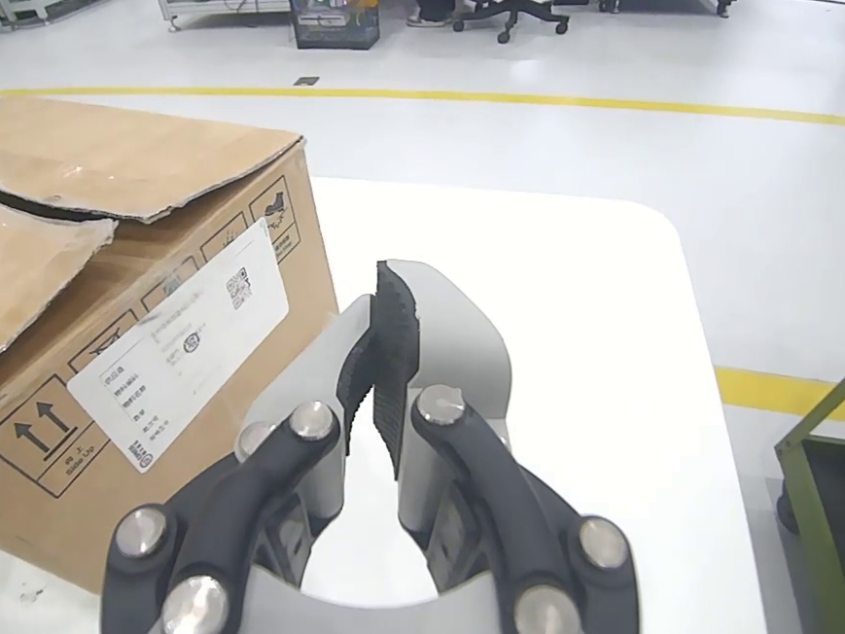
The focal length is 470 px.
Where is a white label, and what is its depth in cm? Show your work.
Location: (180, 349)
Opposite edges: (103, 430), (280, 275)
Apparent span = sqrt((280 - 103)^2 + (430 - 275)^2) = 235 px
True span ≈ 12.0 cm
Depth = focal length * true span / apparent span = 470 * 12.0 / 235 = 24.0 cm
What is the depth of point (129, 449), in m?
0.215
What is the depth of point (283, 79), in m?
2.425
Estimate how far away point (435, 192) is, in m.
0.508
